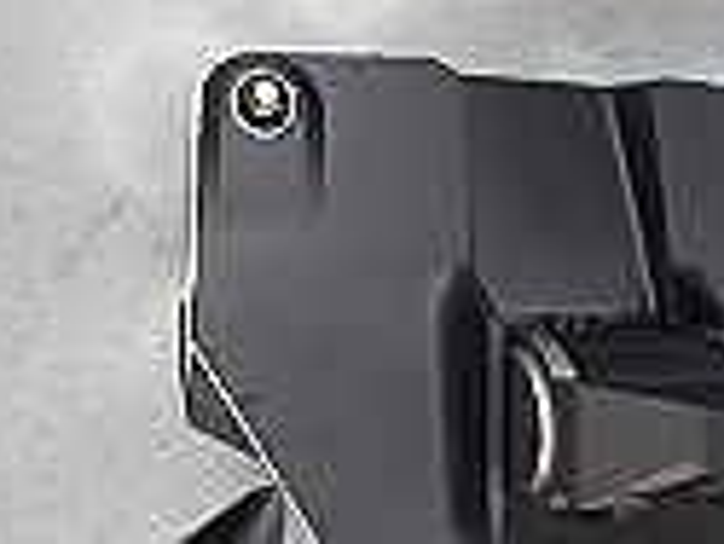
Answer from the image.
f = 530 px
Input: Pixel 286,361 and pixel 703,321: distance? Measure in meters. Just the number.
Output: 0.358
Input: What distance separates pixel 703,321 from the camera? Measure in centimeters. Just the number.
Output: 45.5
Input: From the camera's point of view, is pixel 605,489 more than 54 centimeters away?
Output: no
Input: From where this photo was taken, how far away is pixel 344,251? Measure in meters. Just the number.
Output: 0.423
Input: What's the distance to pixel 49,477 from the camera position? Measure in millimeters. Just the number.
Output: 661
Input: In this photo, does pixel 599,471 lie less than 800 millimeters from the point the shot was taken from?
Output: yes
